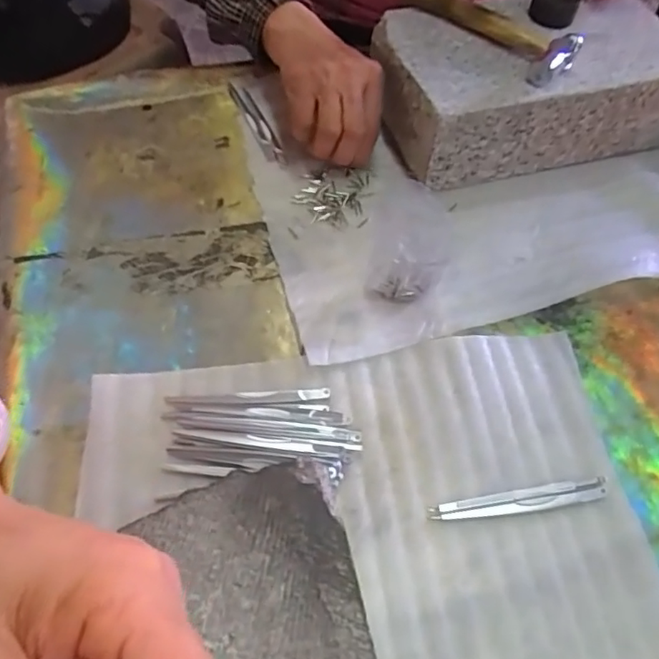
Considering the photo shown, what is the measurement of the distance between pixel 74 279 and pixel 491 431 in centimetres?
30.8

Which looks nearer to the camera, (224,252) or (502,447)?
(502,447)

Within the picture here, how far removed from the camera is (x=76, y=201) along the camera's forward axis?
1.490 feet

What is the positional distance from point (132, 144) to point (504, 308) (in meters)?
0.338

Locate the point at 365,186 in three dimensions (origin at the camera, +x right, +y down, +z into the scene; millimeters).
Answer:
(31, -119, 459)

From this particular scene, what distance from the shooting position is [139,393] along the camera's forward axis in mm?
360

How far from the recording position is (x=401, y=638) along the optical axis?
0.952 ft

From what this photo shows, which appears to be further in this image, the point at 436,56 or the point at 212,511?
the point at 436,56

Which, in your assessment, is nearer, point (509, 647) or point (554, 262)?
point (509, 647)

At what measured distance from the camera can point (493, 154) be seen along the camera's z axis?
1.452ft

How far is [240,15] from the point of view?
1.560ft

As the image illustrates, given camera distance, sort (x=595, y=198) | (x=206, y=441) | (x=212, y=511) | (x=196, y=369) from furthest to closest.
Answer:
(x=595, y=198)
(x=196, y=369)
(x=206, y=441)
(x=212, y=511)

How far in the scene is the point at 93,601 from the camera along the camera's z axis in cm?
15.1

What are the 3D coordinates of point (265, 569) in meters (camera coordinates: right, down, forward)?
(-0.029, 0.109, 0.257)

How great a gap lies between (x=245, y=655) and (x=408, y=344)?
0.691 ft

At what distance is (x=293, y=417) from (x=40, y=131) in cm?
36.4

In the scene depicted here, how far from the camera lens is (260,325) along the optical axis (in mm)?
389

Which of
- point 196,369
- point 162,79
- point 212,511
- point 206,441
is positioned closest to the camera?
point 212,511

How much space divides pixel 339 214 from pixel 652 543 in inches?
12.17

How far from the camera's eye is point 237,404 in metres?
0.353

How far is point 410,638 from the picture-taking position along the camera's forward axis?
0.952 ft

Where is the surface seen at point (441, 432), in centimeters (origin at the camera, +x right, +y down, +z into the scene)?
(7.1, 6.5, 34.7)
